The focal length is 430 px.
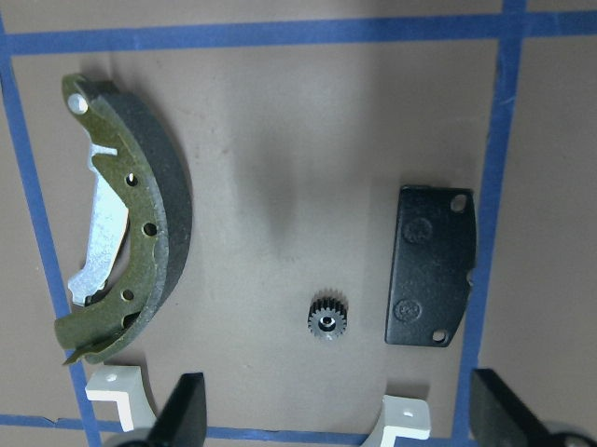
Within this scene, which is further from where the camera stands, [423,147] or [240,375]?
[240,375]

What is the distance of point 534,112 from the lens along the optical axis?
0.200 metres

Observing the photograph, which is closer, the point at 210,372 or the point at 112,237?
the point at 112,237

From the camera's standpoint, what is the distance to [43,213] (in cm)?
24.0

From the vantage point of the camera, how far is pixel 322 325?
0.785 feet

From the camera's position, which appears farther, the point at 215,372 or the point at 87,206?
the point at 215,372

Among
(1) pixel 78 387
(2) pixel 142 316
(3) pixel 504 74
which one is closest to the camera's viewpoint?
(3) pixel 504 74

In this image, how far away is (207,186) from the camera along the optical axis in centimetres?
22.6

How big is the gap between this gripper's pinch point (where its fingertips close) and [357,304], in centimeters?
8.5

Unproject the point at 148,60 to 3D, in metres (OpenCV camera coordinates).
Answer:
(-0.073, -0.079, 0.207)

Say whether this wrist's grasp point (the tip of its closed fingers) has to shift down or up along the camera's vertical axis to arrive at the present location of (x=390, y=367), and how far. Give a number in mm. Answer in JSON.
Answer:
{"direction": "down", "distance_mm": 26}

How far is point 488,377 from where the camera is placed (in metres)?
0.136

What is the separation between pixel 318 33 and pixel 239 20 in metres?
0.037

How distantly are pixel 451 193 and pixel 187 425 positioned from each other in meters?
0.153

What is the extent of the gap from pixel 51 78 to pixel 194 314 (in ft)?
0.475

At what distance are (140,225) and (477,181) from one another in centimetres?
16.9

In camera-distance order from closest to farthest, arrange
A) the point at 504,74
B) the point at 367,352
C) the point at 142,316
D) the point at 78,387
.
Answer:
the point at 504,74 < the point at 142,316 < the point at 367,352 < the point at 78,387

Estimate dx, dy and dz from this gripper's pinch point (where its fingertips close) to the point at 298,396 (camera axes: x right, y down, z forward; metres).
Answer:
(-0.014, 0.048, 0.107)

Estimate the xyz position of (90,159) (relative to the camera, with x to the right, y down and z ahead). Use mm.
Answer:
(-103, -32, 213)

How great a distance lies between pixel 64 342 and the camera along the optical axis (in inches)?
9.78

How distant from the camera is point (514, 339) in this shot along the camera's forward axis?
0.790 ft

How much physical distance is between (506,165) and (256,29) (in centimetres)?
13.5

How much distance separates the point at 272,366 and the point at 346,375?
4.5cm

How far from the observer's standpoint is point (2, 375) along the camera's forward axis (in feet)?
0.928

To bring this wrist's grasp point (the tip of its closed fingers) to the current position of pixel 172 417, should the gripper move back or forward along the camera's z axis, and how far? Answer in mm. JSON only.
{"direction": "back", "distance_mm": 44}

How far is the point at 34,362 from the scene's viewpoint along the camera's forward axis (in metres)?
0.277

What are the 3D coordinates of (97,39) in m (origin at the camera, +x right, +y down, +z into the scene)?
(-0.097, -0.089, 0.205)
